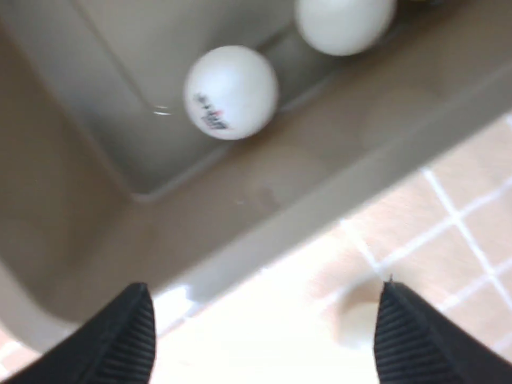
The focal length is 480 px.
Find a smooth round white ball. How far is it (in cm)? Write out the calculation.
Position in the image: (232, 84)
Opposite edges: (184, 92), (278, 92)
Span in pixels = 278 - 184 = 94 px
Actual span ~ 4.1 cm
Depth = focal length * actual span / span in pixels = 480 * 4.1 / 94 = 20.9 cm
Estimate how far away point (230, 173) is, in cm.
21.0
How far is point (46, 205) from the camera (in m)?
0.179
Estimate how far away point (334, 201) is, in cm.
15.0
